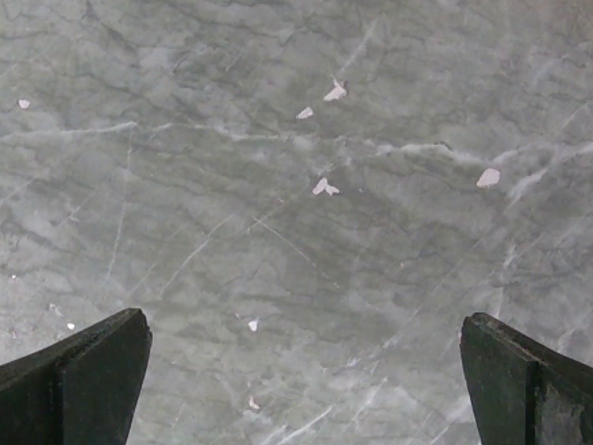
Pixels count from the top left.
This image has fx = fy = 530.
The vector from the surface at (285,50) to the surface at (414,229) has a length of ninety-five millimetres.
With the surface at (20,394) set to zero depth, the surface at (323,432) sits at one hundred forty-nine millimetres.
The straight-line distance between the surface at (216,68) and the surface at (315,279) is one hundred millimetres.
The distance between the lens and the surface at (216,68) is two hundred thirty-two millimetres.
